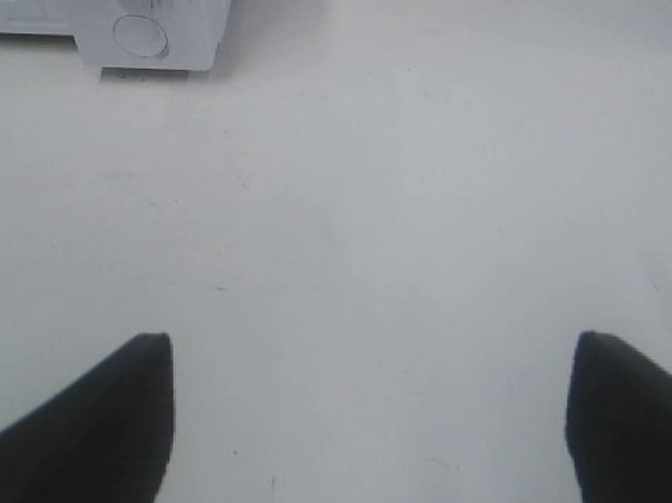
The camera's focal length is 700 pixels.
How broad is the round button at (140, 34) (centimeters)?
It's about 3.5 centimeters across.
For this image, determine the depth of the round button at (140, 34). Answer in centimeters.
48.6 centimeters.
